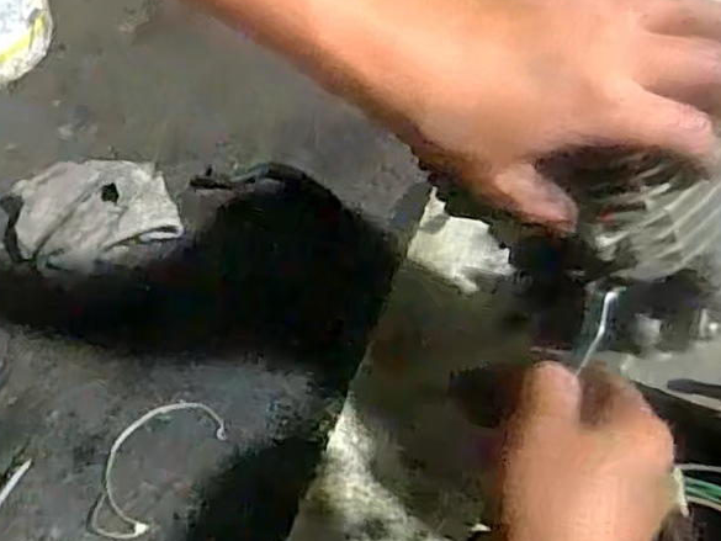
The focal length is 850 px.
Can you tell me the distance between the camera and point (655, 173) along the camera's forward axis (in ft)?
1.207

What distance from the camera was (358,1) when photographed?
324mm

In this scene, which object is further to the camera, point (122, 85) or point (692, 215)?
point (122, 85)

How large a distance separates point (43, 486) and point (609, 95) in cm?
46.0

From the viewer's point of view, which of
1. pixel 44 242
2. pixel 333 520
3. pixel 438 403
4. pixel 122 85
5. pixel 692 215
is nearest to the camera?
pixel 692 215

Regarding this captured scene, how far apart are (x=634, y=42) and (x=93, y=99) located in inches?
25.82

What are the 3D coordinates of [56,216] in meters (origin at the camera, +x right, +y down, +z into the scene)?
(-0.257, -0.046, 0.719)

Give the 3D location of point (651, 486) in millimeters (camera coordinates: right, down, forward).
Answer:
(115, 85, 337)

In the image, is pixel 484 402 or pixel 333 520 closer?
pixel 333 520

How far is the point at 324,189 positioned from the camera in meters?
0.766

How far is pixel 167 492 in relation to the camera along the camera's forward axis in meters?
0.580

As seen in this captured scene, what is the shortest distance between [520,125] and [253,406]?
1.188 ft

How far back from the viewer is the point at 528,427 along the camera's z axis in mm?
334

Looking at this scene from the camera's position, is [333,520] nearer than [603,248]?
No

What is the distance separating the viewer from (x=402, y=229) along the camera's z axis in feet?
2.411

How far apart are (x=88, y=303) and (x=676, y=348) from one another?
473mm

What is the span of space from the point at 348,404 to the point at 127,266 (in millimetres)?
236

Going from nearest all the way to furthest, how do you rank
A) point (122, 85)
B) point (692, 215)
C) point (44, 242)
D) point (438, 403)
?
point (692, 215) → point (438, 403) → point (44, 242) → point (122, 85)

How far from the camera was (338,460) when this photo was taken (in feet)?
1.923

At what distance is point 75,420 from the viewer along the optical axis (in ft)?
2.035

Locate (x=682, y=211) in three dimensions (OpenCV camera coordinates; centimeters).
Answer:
(15.0, -2.8, 39.9)

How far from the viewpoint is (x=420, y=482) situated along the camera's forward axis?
579 mm

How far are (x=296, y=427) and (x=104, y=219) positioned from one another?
0.241 metres
